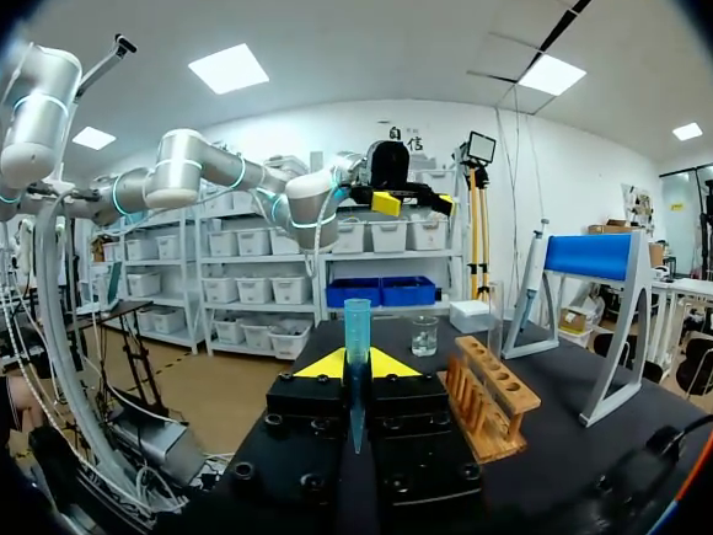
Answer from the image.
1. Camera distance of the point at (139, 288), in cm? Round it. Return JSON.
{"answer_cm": 216}
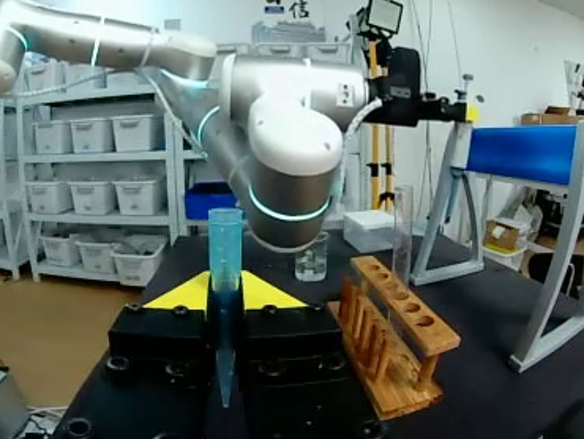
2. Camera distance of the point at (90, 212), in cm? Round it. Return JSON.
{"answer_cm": 193}
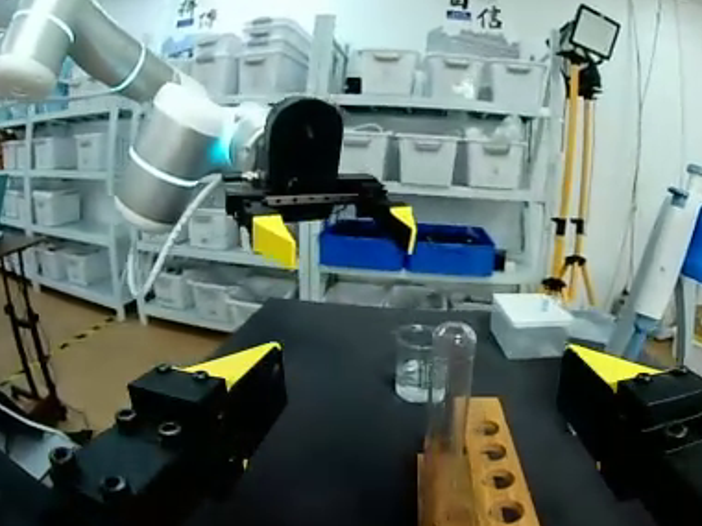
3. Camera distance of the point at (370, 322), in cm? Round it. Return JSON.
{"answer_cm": 72}
